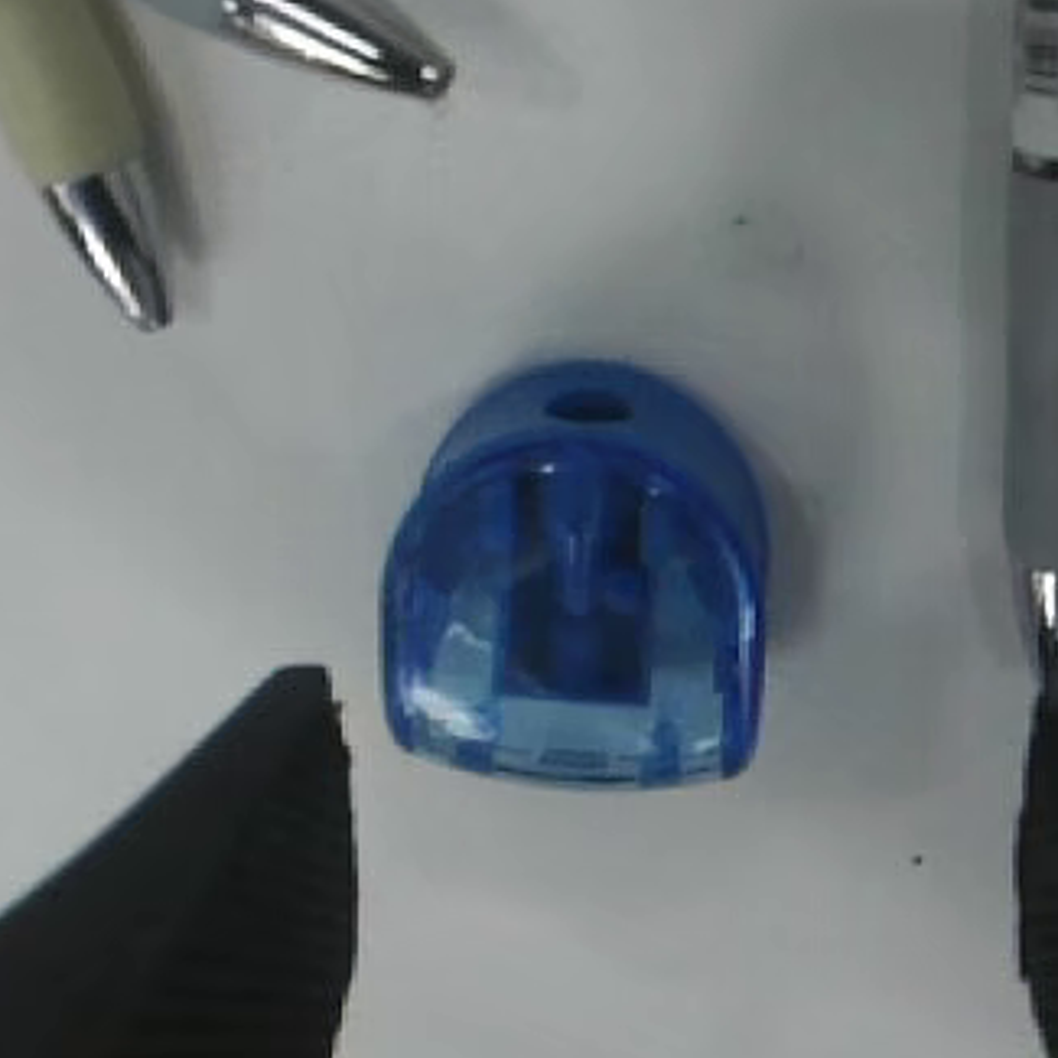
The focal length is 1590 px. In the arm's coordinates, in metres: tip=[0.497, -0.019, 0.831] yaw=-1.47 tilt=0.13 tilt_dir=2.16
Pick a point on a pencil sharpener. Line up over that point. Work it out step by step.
Pencil sharpener: pixel (574, 581)
Where the gripper would land: (704, 517)
Offset right in the image ~ -0.012 m
Offset up in the image ~ -0.007 m
Image right, in the arm's axes = (cos(yaw), sin(yaw)) = (cos(-1.47), sin(-1.47)) = (0.101, -0.995)
Image up, in the arm's axes = (-sin(yaw), cos(yaw)) = (0.995, 0.101)
Move = offset right * image right + offset up * image up = -0.012 * (0.101, -0.995) + (-0.007) * (0.995, 0.101) = (-0.008, 0.011) m
Goal = tip + move = (0.497, -0.019) + (-0.008, 0.011) = (0.489, -0.008) m
Distance to move = sqrt((-0.008)**2 + 0.011**2) = 0.014 m
Lined up before the move (within 0.02 m)? 0.014 < 0.02, so yes
